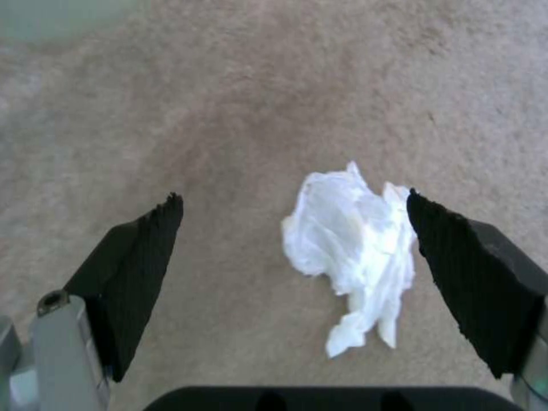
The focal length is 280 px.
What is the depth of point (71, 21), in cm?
27.8
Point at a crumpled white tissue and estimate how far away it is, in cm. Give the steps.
Position in the image: (350, 242)
Endpoints: (297, 270), (412, 246)
Size in pixels = sqrt((412 - 297)**2 + (270 - 246)**2) = 117 px
Actual size ~ 8.3 cm
Distance = focal length * actual size / size in pixels = 280 * 8.3 / 117 = 19.9 cm
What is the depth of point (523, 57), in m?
0.245
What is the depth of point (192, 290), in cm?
20.8
